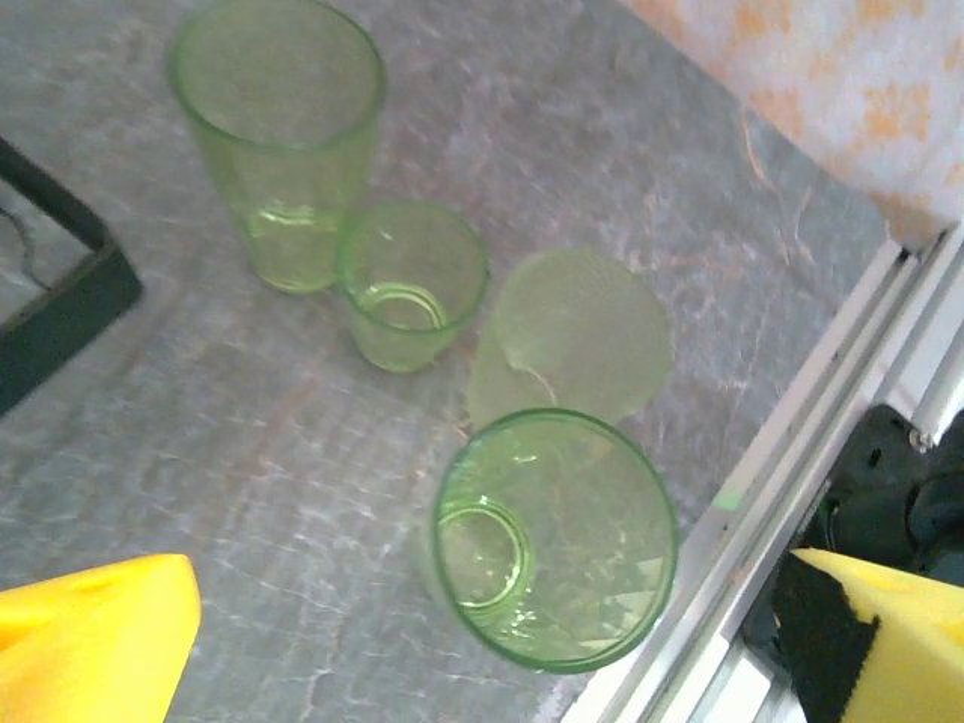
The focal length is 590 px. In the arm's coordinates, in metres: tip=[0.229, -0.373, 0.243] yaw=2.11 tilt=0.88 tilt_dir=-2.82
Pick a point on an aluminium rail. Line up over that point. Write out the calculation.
Aluminium rail: pixel (814, 452)
Spot straight below the gripper: (374, 606)
Error right in the image: about 0.278 m
Error up in the image: about 0.092 m
Image right, in the arm's axes = (cos(yaw), sin(yaw)) = (cos(2.11), sin(2.11)) = (-0.513, 0.858)
Image up, in the arm's axes = (-sin(yaw), cos(yaw)) = (-0.858, -0.513)
Move = error right * image right + error up * image up = 0.278 * (-0.513, 0.858) + 0.092 * (-0.858, -0.513) = (-0.222, 0.191) m
New position = tip + move = (0.229, -0.373) + (-0.222, 0.191) = (0.007, -0.182) m
Length of the move = sqrt((-0.222)^2 + 0.191^2) = 0.293 m
Lined up to begin with (within 0.02 m)? 0.293 >= 0.02, so no
